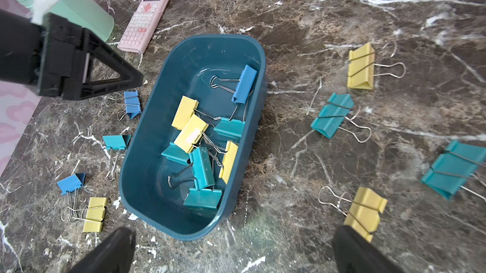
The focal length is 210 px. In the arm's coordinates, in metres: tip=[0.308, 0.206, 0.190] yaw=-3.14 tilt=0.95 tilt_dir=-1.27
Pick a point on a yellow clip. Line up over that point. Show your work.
Yellow clip: at (187, 105)
Where the gripper would land: (289, 230)
Error right in the image ≈ -0.139 m
Error up in the image ≈ 0.169 m
Image right, in the arm's axes = (cos(yaw), sin(yaw)) = (cos(-3.14), sin(-3.14)) = (-1.000, -0.002)
Image up, in the arm's axes = (-sin(yaw), cos(yaw)) = (0.002, -1.000)
Move = error right × image right + error up × image up = -0.139 × (-1.000, -0.002) + 0.169 × (0.002, -1.000) = (0.139, -0.169) m
Goal = tip + move = (0.308, 0.206) + (0.139, -0.169) = (0.447, 0.037) m
Length of the move = √(0.139² + (-0.169)²) = 0.219 m
Already lined up (within 0.02 m)? 0.219 ≥ 0.02, so no
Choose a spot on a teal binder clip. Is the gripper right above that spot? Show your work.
Teal binder clip: at (173, 152)
Where the gripper would land: (289, 230)
Error right in the image ≈ -0.160 m
Error up in the image ≈ 0.098 m
Image right, in the arm's axes = (cos(yaw), sin(yaw)) = (cos(-3.14), sin(-3.14)) = (-1.000, -0.002)
Image up, in the arm's axes = (-sin(yaw), cos(yaw)) = (0.002, -1.000)
Move = error right × image right + error up × image up = -0.160 × (-1.000, -0.002) + 0.098 × (0.002, -1.000) = (0.160, -0.098) m
Goal = tip + move = (0.308, 0.206) + (0.160, -0.098) = (0.468, 0.108) m
Length of the move = √(0.160² + (-0.098)²) = 0.188 m
Lined up (within 0.02 m)? 0.188 ≥ 0.02, so no
